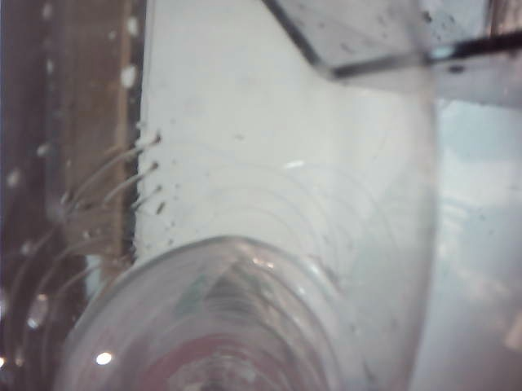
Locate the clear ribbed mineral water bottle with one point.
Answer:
[244, 325]

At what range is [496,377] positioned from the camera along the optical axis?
0.138m

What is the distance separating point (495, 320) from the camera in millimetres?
138

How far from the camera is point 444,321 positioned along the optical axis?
0.153m

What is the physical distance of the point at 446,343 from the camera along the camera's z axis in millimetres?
152

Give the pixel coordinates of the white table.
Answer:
[269, 122]
